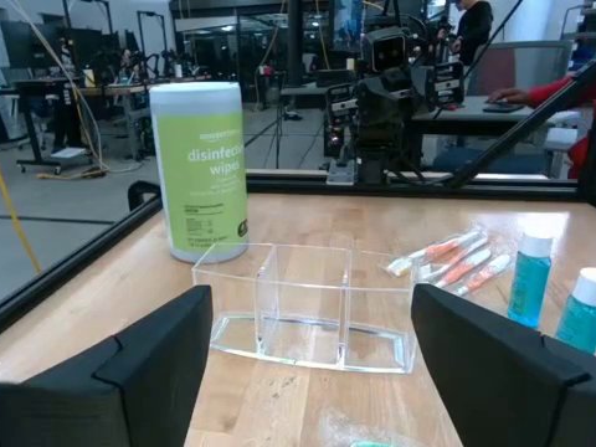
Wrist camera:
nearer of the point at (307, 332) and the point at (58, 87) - the point at (307, 332)
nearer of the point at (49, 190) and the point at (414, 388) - the point at (414, 388)
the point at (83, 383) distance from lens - 55 mm
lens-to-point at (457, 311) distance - 88 mm
